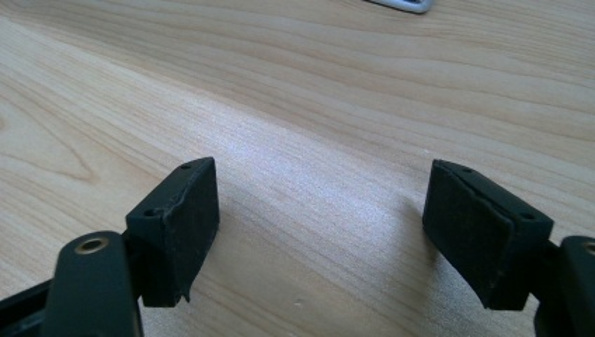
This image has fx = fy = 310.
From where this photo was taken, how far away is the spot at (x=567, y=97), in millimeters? 133 millimeters or so.
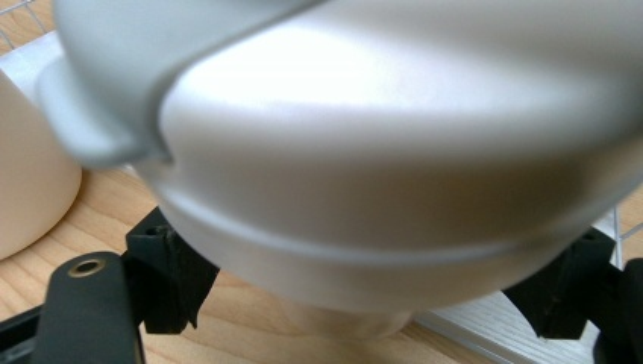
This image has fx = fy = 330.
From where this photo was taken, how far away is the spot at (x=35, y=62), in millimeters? 231 millimeters or so.
